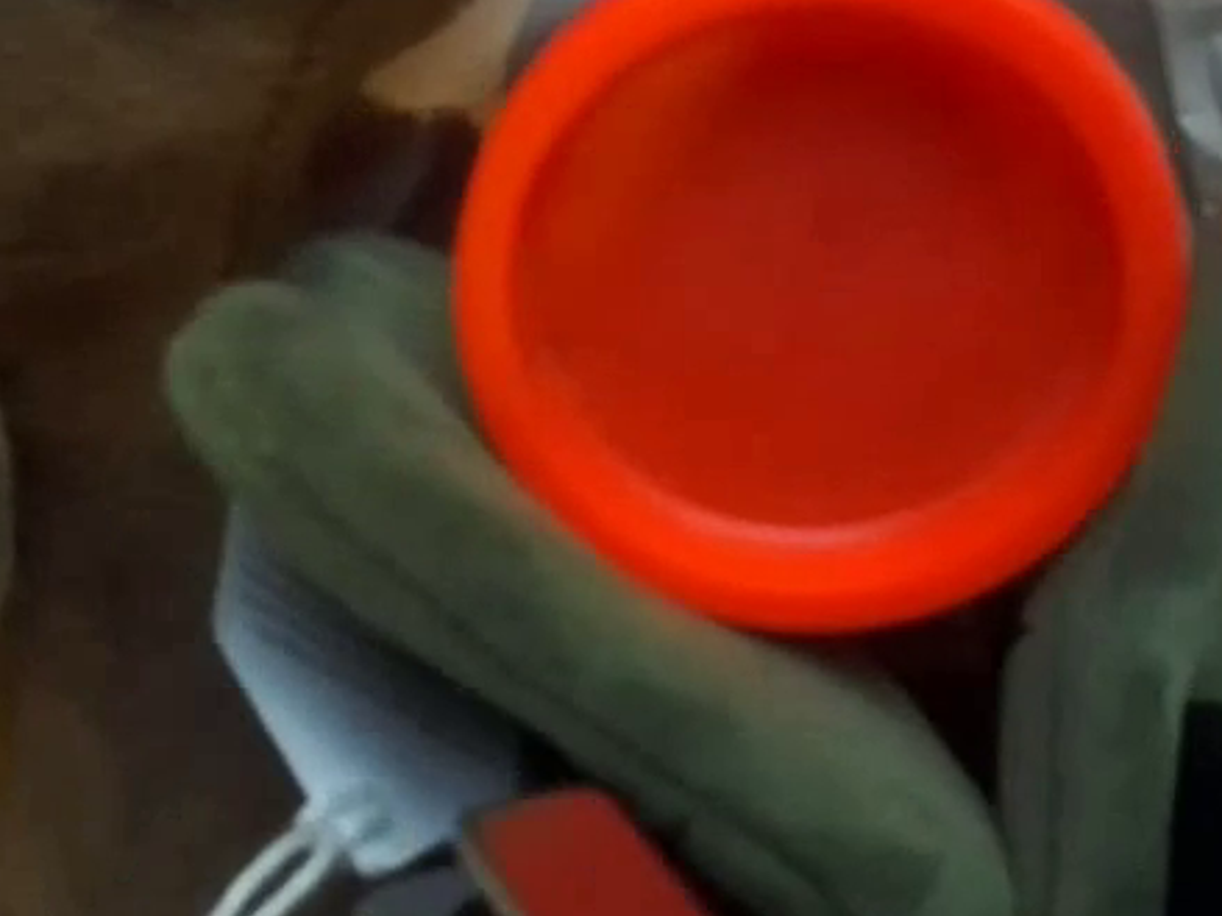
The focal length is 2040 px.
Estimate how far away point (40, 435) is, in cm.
16.2
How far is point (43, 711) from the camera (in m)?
0.171
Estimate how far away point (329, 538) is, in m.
0.135
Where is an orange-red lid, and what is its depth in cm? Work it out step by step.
Position in the image: (822, 235)
Endpoints: (572, 22), (1076, 526)
Size in pixels = sqrt((1076 - 572)^2 + (526 - 22)^2) = 713 px
True size: about 4.7 cm
Distance from the camera = focal length * true size / size in pixels = 2040 * 4.7 / 713 = 13.4 cm
